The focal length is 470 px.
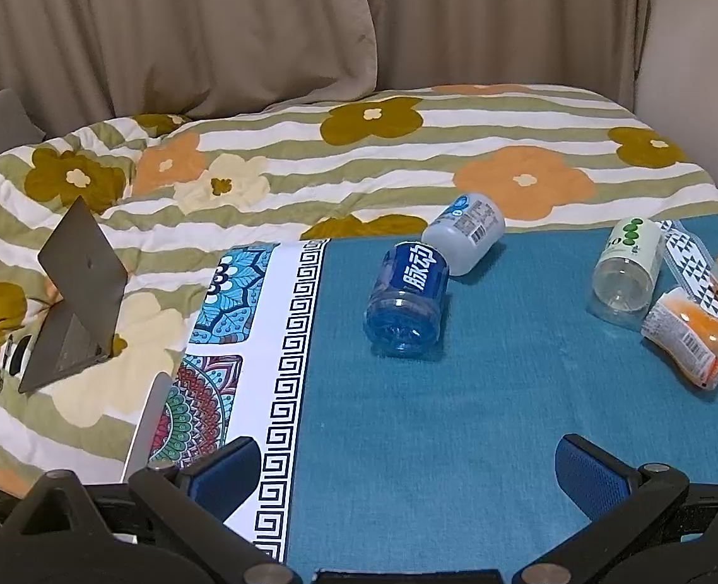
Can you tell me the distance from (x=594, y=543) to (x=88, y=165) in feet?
4.779

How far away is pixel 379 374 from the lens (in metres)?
0.401

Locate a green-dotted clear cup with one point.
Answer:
(628, 268)

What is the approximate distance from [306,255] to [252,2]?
1125 mm

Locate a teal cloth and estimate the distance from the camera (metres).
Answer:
(448, 432), 0.350 metres

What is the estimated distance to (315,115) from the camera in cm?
123.3

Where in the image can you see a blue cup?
[407, 300]

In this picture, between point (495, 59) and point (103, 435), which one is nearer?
point (103, 435)

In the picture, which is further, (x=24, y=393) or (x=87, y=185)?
(x=87, y=185)

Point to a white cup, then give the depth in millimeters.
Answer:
[466, 233], 439 millimeters

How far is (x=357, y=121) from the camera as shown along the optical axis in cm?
117.4

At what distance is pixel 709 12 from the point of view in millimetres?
816

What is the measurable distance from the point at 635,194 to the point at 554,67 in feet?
2.600

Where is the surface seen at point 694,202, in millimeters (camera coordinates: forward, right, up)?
(745, 653, 195)

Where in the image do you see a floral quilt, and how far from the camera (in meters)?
[354,161], 1.055 meters

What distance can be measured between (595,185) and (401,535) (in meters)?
0.846

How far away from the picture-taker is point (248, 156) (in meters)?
1.160

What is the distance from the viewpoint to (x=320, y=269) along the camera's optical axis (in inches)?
20.18

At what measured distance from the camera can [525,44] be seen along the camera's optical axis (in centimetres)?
133.3

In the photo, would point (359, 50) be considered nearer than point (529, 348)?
No

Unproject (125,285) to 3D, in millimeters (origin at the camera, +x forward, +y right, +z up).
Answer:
(885, -482, 22)

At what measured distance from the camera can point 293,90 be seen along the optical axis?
1429 millimetres

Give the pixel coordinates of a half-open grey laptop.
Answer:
(73, 306)
